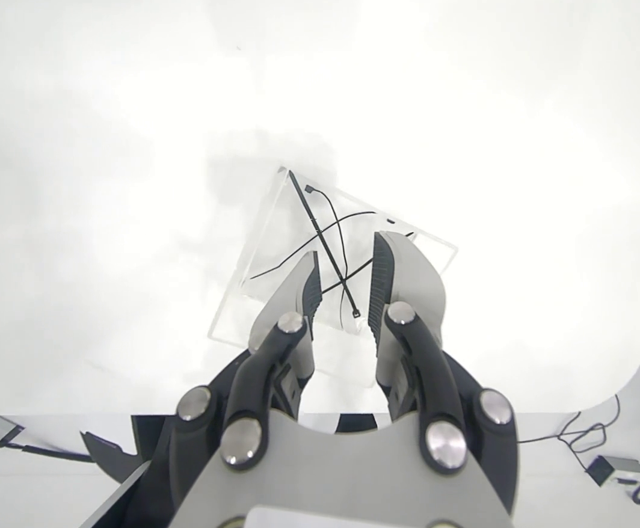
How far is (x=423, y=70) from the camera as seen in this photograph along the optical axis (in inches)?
5.10

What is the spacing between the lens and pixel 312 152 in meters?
0.15

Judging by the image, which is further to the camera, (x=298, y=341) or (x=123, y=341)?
(x=123, y=341)

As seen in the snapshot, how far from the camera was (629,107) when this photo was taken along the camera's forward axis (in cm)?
13.3

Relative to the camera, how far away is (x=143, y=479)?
555mm

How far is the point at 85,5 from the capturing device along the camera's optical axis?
0.12 meters

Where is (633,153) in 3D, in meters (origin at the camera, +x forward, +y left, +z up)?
(0.143, -0.193, 0.068)

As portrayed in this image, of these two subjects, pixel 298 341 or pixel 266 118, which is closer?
pixel 298 341

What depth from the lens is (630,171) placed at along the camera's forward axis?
0.15 m

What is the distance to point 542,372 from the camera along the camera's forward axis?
20.6 cm

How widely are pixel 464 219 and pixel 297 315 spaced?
126 mm

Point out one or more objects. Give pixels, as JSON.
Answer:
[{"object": "shallow clear tray", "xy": [238, 268]}]

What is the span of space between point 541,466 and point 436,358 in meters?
1.92

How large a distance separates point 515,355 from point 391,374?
0.18m

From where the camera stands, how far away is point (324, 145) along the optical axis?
0.14 meters

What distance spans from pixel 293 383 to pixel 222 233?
107 mm

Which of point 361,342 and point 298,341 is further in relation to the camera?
point 361,342

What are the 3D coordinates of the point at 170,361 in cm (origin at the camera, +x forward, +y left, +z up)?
(19.6, 10.0, -6.5)
